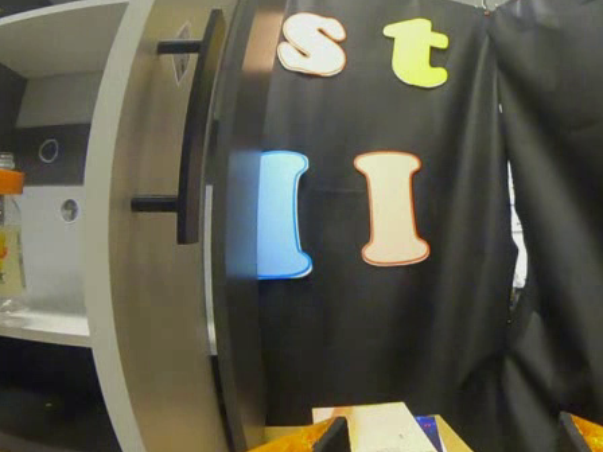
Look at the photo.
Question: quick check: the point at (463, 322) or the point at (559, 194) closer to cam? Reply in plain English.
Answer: The point at (559, 194).

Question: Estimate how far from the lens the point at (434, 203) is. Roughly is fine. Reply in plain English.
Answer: Its depth is about 1050 mm.

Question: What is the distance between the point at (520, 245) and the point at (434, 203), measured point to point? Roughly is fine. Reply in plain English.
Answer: About 275 mm, straight-line.

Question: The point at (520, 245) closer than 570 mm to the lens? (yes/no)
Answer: No

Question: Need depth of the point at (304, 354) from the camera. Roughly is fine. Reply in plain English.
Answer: 960 mm or so.

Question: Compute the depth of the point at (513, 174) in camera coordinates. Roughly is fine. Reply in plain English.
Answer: Around 1023 mm.

